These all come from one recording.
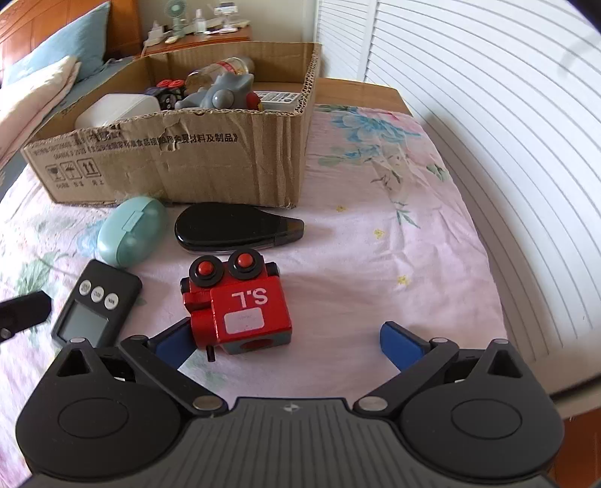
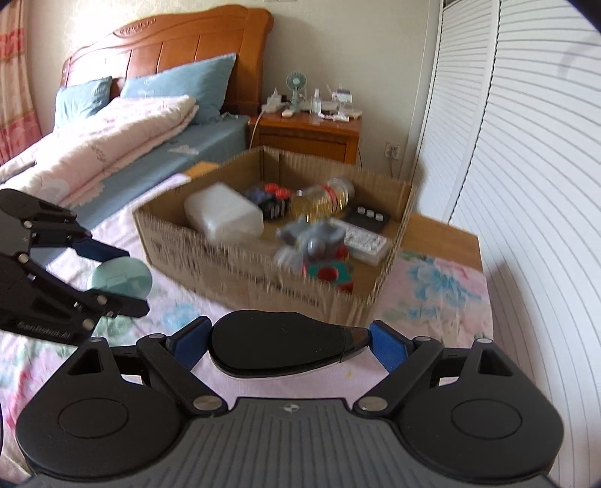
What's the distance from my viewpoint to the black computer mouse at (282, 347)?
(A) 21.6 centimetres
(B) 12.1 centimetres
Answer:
B
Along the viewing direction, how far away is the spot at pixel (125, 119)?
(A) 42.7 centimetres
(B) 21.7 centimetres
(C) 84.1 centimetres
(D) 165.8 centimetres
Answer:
C
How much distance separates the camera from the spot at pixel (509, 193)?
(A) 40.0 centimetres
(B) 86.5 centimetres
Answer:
A
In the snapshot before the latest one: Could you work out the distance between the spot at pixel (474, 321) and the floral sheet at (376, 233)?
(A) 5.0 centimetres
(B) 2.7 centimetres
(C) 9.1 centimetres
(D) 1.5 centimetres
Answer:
C
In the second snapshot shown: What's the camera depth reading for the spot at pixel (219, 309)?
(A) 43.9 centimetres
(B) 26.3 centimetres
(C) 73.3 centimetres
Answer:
B
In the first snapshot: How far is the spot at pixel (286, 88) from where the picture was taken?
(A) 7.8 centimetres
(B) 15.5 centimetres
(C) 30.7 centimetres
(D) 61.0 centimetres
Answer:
C
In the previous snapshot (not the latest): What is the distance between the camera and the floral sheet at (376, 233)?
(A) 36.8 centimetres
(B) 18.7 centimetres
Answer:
B
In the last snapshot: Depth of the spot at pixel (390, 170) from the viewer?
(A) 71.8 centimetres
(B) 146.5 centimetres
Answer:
B
